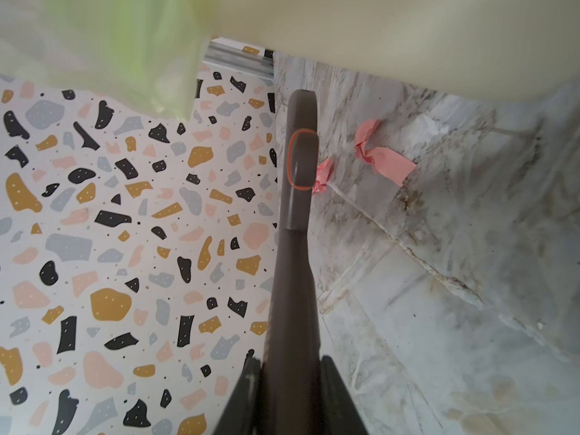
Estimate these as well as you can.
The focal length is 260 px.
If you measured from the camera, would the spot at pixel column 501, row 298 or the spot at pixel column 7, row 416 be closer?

The spot at pixel column 501, row 298

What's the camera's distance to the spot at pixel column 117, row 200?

51.2 cm

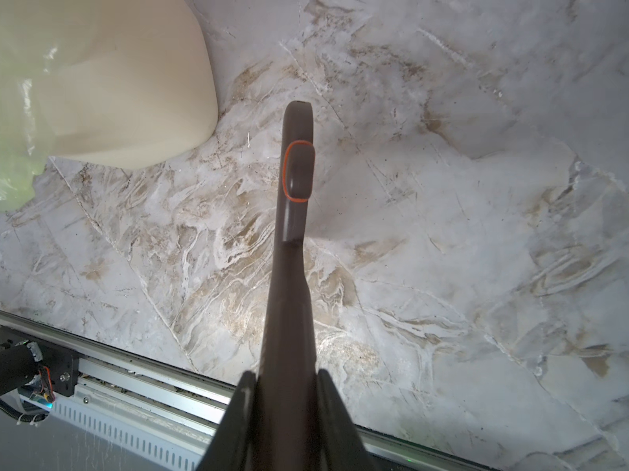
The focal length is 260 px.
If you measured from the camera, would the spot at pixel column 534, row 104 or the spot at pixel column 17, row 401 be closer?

The spot at pixel column 534, row 104

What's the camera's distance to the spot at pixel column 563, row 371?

28.5 cm

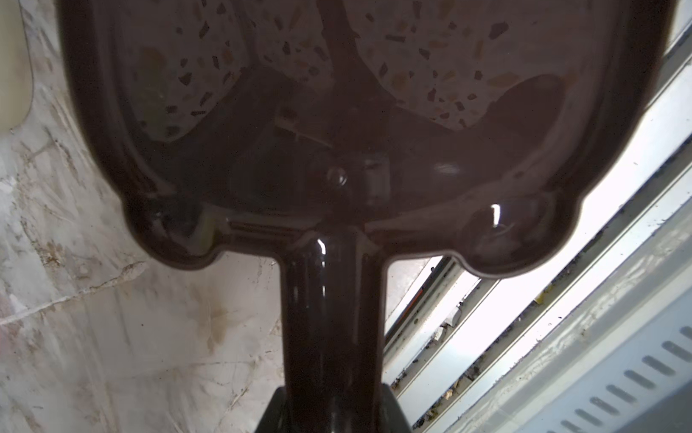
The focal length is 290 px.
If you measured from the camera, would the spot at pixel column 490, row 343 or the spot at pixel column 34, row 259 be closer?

The spot at pixel column 490, row 343

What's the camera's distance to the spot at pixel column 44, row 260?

21.6 cm

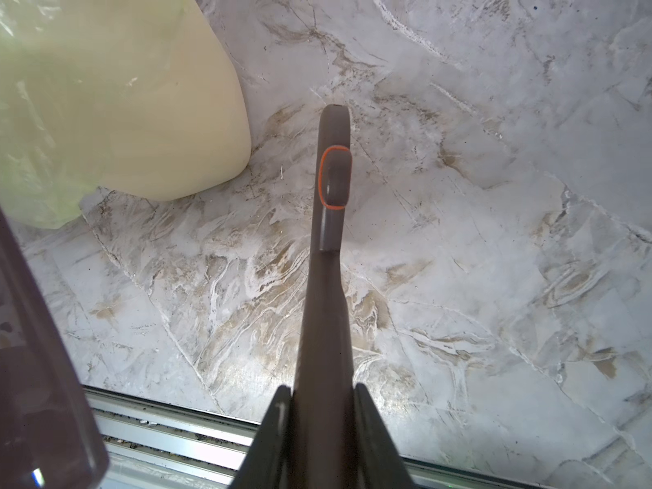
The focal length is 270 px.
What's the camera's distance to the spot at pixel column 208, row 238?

38.5 cm

